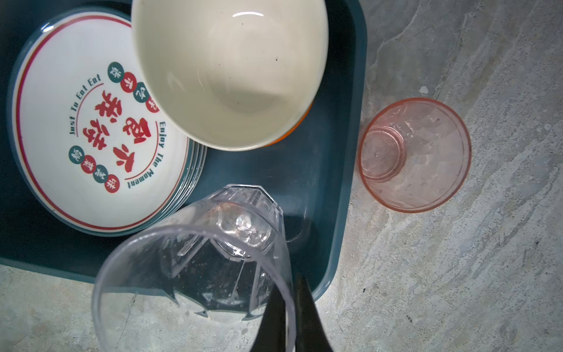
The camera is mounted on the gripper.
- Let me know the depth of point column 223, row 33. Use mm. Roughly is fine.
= 150
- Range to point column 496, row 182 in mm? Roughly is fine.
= 204
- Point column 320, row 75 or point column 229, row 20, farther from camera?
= point column 229, row 20
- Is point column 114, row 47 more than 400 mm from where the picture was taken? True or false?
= False.
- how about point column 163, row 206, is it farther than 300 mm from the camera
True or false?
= False.
